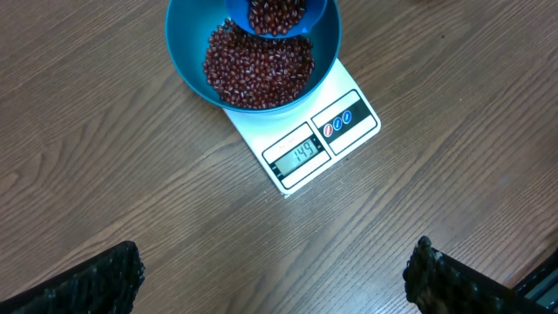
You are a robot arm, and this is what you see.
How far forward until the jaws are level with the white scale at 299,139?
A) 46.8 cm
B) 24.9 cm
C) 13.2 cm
B
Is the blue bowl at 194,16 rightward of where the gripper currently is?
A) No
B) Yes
A
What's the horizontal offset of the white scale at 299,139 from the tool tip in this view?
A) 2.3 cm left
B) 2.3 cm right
B
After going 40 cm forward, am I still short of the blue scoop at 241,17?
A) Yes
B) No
B
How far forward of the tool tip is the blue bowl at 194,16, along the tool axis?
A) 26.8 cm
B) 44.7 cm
A
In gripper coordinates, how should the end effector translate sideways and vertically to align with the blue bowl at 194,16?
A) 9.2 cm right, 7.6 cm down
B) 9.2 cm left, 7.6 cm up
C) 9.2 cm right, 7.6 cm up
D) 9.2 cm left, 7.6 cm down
B
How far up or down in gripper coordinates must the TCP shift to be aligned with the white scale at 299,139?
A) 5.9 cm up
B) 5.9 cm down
B
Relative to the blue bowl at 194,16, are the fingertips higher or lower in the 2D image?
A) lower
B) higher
A
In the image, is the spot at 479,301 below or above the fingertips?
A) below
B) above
A
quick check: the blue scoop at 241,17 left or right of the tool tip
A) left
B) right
A
